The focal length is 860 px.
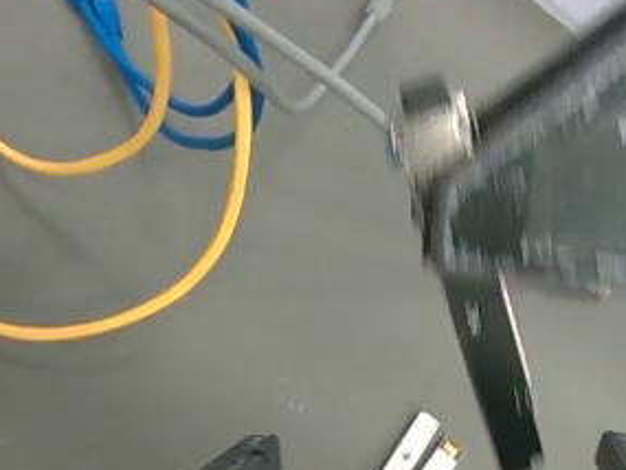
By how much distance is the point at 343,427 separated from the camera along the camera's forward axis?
1.514 ft

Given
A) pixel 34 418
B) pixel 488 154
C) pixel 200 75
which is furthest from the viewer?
pixel 200 75

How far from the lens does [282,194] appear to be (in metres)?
0.515

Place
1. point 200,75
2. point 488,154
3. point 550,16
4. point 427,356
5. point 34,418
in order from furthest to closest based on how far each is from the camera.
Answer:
point 550,16
point 200,75
point 427,356
point 34,418
point 488,154

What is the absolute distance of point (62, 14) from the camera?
53.5 centimetres

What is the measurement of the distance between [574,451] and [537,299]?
9.6cm

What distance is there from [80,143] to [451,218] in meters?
0.418

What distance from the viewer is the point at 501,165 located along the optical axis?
111 millimetres

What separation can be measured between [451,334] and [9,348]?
9.31 inches

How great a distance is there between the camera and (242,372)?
46.5 centimetres

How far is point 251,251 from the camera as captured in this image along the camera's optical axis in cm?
49.6

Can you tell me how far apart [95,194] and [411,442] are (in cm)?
21.9

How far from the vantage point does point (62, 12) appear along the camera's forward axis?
53.6cm

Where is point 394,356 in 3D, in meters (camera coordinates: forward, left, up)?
(0.484, -0.046, -0.069)

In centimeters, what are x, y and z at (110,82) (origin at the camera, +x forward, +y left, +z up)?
(52.3, 11.3, 8.5)

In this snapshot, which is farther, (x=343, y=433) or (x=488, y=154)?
(x=343, y=433)

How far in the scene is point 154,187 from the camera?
1.641 ft

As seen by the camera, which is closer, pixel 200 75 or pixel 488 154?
pixel 488 154

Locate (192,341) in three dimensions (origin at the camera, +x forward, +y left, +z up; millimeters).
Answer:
(467, 63, -57)

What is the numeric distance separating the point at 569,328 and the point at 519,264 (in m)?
0.425

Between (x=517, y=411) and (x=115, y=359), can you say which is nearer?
(x=517, y=411)

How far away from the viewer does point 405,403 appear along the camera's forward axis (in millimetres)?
474
